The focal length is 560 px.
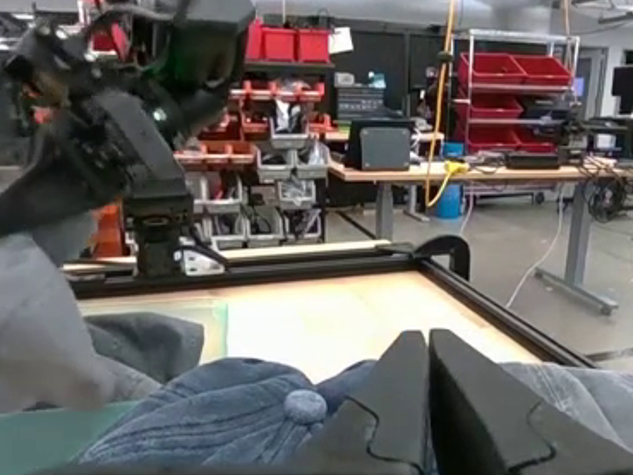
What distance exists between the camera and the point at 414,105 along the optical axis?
15.454 feet

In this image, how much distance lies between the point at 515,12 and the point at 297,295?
513.4 cm

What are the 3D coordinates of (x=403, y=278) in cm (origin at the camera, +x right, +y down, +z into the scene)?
(12.4, 5.8, 77.4)

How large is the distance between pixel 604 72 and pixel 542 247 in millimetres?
2353

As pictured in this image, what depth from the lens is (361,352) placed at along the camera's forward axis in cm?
55.8

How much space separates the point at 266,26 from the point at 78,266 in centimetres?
172.7

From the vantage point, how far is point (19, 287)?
1.134ft

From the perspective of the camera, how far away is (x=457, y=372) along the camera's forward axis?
8.2cm

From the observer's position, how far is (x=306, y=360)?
54.0 cm

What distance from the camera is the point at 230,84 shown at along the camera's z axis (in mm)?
437

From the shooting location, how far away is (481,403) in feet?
0.23

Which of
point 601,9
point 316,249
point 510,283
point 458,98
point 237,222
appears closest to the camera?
point 316,249

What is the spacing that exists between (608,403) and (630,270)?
10.951 feet

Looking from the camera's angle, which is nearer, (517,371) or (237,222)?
(517,371)

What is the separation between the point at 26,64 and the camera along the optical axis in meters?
0.38

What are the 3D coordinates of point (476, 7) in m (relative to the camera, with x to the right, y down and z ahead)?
(1.444, -2.069, 4.982)

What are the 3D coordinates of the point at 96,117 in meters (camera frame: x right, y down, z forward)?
(-0.127, -0.070, 0.341)

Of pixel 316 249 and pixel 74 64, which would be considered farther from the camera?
pixel 316 249

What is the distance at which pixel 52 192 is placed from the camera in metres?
0.36

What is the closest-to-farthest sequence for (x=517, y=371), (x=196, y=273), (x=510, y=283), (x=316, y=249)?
(x=517, y=371) < (x=196, y=273) < (x=316, y=249) < (x=510, y=283)

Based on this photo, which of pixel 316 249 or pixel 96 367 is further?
pixel 316 249

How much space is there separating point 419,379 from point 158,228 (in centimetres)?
67.9

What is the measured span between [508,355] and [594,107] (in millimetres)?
5161
